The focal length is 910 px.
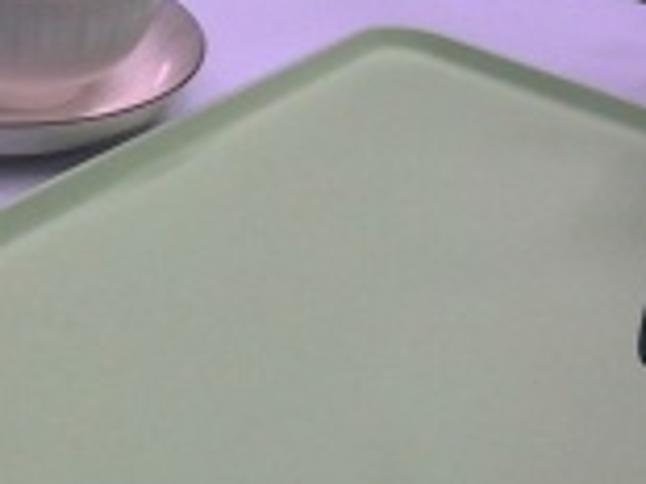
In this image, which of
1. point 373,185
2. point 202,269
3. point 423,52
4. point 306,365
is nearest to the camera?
point 306,365

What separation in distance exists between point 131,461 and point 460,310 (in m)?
0.13

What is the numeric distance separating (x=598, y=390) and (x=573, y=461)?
0.04 metres

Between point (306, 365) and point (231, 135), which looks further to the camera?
point (231, 135)

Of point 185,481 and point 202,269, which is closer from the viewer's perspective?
point 185,481

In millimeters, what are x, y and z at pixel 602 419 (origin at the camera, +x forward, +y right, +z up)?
(291, 77, -50)

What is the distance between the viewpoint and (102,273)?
29.3 centimetres

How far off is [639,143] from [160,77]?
0.729 ft

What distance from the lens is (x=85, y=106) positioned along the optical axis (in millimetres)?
364

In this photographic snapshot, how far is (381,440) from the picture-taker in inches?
10.36

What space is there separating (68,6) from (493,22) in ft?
1.04

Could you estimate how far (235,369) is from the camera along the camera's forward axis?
0.27 metres

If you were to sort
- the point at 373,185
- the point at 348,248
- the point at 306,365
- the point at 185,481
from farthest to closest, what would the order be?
the point at 373,185, the point at 348,248, the point at 306,365, the point at 185,481

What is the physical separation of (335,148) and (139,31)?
0.10m

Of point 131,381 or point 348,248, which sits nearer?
point 131,381

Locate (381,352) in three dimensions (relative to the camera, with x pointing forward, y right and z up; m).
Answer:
(0.294, 0.016, -0.033)

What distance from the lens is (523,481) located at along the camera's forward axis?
0.865 ft

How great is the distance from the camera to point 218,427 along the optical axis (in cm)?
25.2

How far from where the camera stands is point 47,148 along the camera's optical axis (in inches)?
12.81

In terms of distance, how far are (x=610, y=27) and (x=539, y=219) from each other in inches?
10.10

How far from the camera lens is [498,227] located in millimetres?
367

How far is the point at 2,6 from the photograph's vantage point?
0.30 metres

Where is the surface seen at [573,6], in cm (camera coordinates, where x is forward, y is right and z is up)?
(60.7, 15.4, 15.0)
